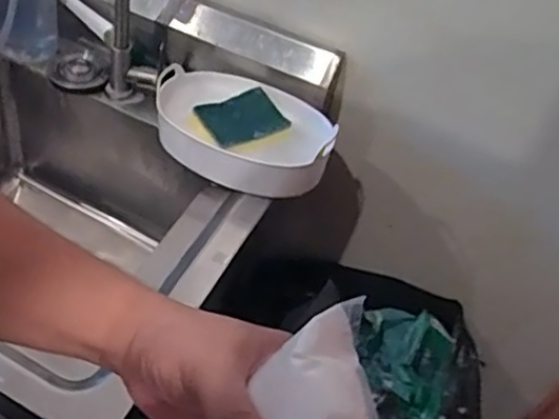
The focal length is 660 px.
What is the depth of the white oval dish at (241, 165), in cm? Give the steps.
Endpoints: (155, 105), (327, 165)
Real span: about 21.3 cm
Span in pixels = sqrt((327 - 155)^2 + (165 - 105)^2) = 182 px
Distance from the camera = focal length * real span / span in pixels = 660 * 21.3 / 182 = 77.2 cm
